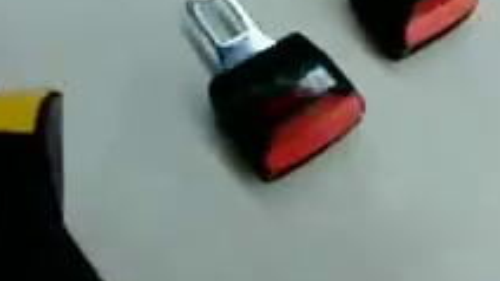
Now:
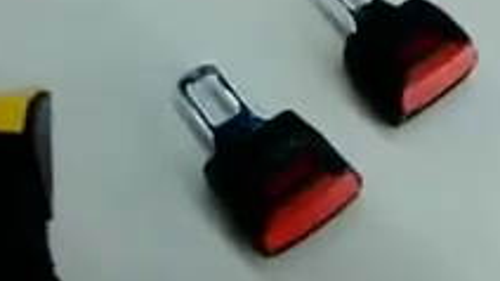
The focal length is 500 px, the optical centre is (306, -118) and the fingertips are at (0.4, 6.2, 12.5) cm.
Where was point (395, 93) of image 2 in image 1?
[398, 28]
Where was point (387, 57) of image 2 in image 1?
out of view
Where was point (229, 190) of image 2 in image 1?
[232, 112]
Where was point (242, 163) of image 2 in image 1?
[245, 85]
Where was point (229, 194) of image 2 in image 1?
[232, 117]
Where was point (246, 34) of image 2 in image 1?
out of view
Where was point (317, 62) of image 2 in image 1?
out of view
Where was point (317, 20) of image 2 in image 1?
out of view
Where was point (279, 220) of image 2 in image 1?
[282, 141]
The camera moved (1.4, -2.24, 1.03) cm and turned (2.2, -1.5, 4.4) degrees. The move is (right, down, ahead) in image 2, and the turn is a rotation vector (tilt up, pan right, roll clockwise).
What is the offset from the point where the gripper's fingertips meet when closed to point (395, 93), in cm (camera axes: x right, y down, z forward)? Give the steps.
Match in image 1: (398, 28)
Lens distortion: too large to triangulate
Depth ≈ 19.7 cm
Right of the camera ≈ 3.8 cm
Down from the camera ≈ 9.0 cm
From the fingertips = (right, down, depth) - fingertips = (3.8, 9.0, 19.7) - (0.4, 6.2, 12.5) = (3.4, 2.8, 7.2) cm
Between the fingers? no
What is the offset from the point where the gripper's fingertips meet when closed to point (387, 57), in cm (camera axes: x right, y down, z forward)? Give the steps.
Match in image 1: out of view, so can't triangulate
Depth ≈ 20.4 cm
Right of the camera ≈ 3.5 cm
Down from the camera ≈ 7.6 cm
From the fingertips = (right, down, depth) - fingertips = (3.5, 7.6, 20.4) - (0.4, 6.2, 12.5) = (3.1, 1.4, 7.9) cm
Between the fingers? no
